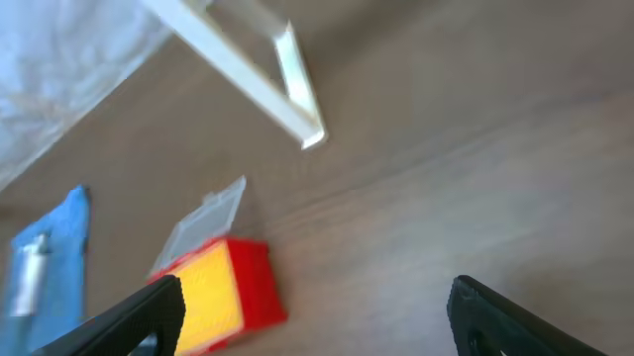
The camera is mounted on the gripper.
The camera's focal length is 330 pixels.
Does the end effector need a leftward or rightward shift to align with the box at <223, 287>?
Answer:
That's left.
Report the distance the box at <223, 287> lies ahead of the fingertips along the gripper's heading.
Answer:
Approx. 132 millimetres.
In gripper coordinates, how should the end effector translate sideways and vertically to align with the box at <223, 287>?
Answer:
The gripper should go 84 millimetres left and 145 millimetres down.
